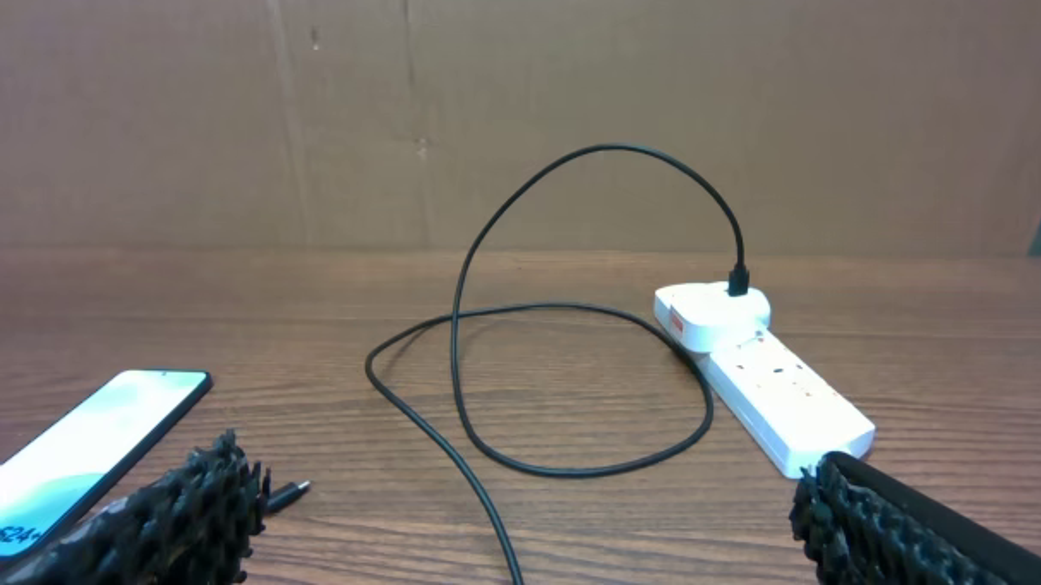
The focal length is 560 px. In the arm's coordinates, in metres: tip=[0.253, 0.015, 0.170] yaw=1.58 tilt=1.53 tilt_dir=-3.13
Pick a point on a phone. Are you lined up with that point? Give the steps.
Phone: pixel (62, 472)
Going straight down, the gripper lands: below the image
Gap right in the image: about -0.293 m
Gap up in the image: about 0.172 m
Image right, in the arm's axes = (cos(yaw), sin(yaw)) = (cos(1.58), sin(1.58)) = (-0.009, 1.000)
Image up, in the arm's axes = (-sin(yaw), cos(yaw)) = (-1.000, -0.009)
Move = gap right * image right + gap up * image up = -0.293 * (-0.009, 1.000) + 0.172 * (-1.000, -0.009) = (-0.169, -0.295) m
New position = tip + move = (0.253, 0.015) + (-0.169, -0.295) = (0.084, -0.280) m
Length of the move = sqrt((-0.169)^2 + (-0.295)^2) = 0.340 m
Lined up (within 0.02 m)? 0.340 >= 0.02, so no
